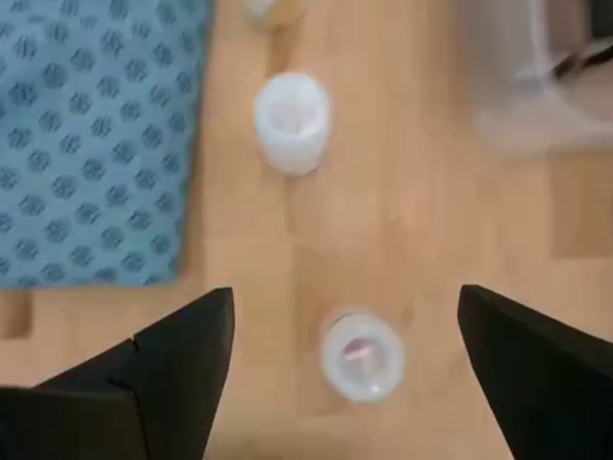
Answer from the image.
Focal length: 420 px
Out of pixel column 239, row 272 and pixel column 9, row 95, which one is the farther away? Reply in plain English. The farther one is pixel column 239, row 272.
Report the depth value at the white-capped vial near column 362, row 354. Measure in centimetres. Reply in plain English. Maybe 17.5 centimetres.
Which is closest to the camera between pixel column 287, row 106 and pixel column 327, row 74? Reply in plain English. The closer one is pixel column 287, row 106.
